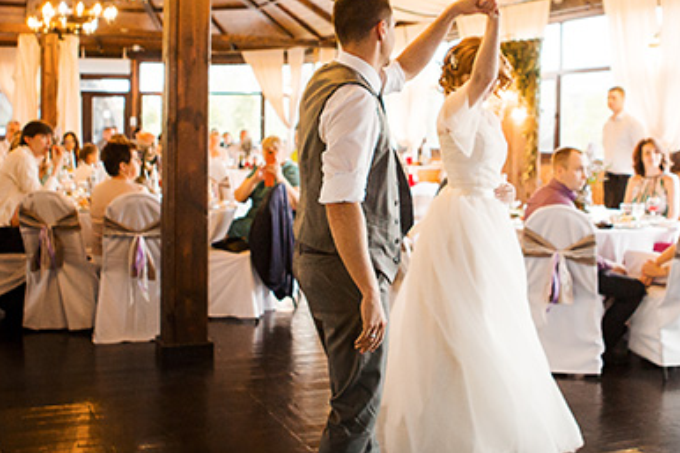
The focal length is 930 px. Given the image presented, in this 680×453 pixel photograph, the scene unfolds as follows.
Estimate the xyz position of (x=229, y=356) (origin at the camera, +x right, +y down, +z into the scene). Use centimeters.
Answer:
(-69, 82, 619)

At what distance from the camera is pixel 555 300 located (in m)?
5.54

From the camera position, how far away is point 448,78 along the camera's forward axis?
3.73m

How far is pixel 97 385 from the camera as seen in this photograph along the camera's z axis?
551 centimetres

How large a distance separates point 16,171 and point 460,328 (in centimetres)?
490

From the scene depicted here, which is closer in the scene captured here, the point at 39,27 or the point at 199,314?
the point at 199,314

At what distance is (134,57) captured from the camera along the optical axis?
19.5 meters

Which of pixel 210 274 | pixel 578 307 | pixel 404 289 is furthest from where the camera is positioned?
pixel 210 274

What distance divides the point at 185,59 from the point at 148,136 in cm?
404

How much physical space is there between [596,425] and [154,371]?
2665 millimetres

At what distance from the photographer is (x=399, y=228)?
305cm

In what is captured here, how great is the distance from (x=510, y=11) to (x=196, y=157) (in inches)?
314

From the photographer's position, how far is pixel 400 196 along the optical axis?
3417mm

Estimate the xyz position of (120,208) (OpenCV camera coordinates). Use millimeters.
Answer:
(-1464, -133, 6504)

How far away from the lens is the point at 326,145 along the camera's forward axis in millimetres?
2798

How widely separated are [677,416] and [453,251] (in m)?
1.96

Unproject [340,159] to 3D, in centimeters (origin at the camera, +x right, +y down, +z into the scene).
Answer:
(1, -20, 271)

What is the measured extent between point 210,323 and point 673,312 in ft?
11.5

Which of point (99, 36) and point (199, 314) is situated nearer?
point (199, 314)

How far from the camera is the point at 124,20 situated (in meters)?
19.0

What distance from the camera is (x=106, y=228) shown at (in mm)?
6629

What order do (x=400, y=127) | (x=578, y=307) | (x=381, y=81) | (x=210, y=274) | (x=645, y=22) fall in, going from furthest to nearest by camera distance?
(x=400, y=127) > (x=645, y=22) > (x=210, y=274) > (x=578, y=307) > (x=381, y=81)

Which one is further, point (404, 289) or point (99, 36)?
point (99, 36)
